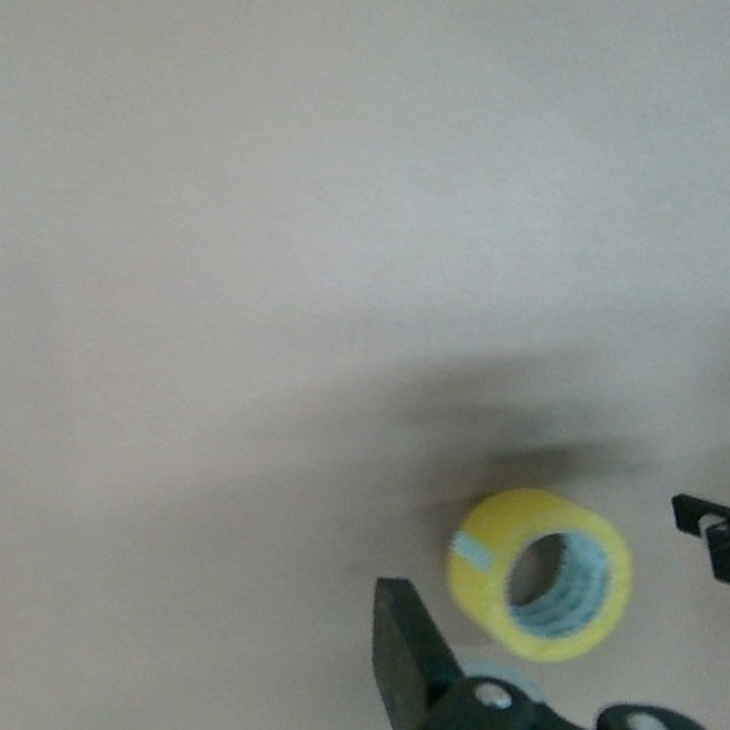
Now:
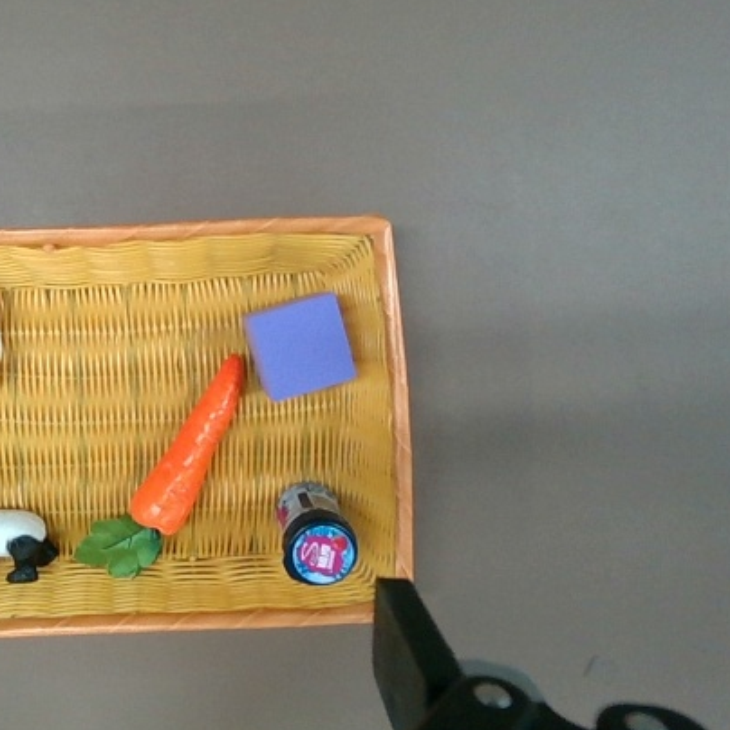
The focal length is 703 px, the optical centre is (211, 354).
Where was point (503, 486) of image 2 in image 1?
[43, 602]
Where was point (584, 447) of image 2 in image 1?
[140, 555]
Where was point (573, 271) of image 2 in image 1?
[123, 353]
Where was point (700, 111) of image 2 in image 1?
[268, 173]
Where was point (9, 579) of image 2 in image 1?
out of view
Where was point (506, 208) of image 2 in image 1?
[40, 277]
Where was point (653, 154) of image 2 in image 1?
[215, 220]
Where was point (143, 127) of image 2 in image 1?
out of view
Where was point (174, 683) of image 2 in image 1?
out of view
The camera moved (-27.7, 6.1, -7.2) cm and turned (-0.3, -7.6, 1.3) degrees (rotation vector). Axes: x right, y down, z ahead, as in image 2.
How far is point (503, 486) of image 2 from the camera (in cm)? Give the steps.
In image 1: (43, 602)
Lens distortion: small
With the camera's turn undone = (43, 602) rotated by (0.3, 7.6, -1.3) degrees = (145, 595)
Parallax in x = 145 - 503 = -358 px
Pixels from centre = 145 - 211 = -66 px
Depth = (focal length * move right - pixels from centre * move ahead) / parallax = (703 * (-27.7) - (-66) * (-7.2)) / (-358) = (-19473.1 - 475.2) / (-358) = -19948.3 / (-358) = 55.7 cm
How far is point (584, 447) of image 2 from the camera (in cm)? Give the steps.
In image 1: (140, 555)
Lens distortion: small
With the camera's turn undone = (140, 555) rotated by (0.3, 7.6, -1.3) degrees = (238, 551)
Parallax in x = 238 - 584 = -346 px
Pixels from centre = 238 - 211 = 27 px
Depth = (focal length * move right - pixels from centre * move ahead) / parallax = (703 * (-27.7) - 27 * (-7.2)) / (-346) = (-19473.1 - (-194.4)) / (-346) = -19278.7 / (-346) = 55.7 cm
